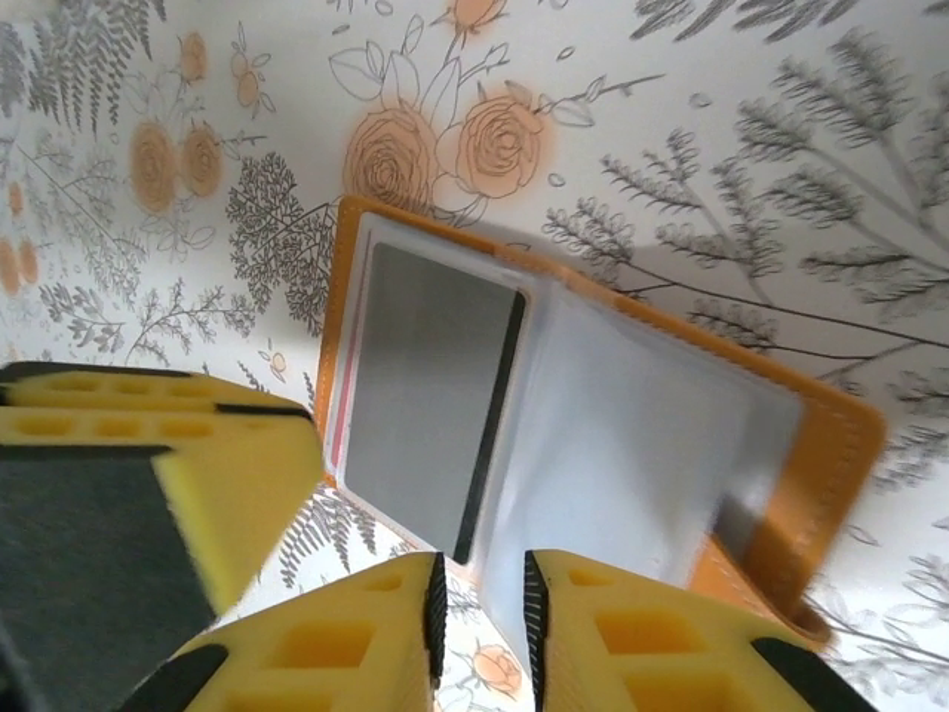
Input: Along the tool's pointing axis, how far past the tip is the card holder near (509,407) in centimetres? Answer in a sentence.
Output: It's 6.4 centimetres.
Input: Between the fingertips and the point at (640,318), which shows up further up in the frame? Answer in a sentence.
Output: In the frame, the point at (640,318) appears further up.
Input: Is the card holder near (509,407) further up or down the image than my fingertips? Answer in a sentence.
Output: In the image, the card holder near (509,407) appears further up.
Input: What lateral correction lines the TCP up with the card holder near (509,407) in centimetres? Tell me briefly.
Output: Roughly 0.7 centimetres right.
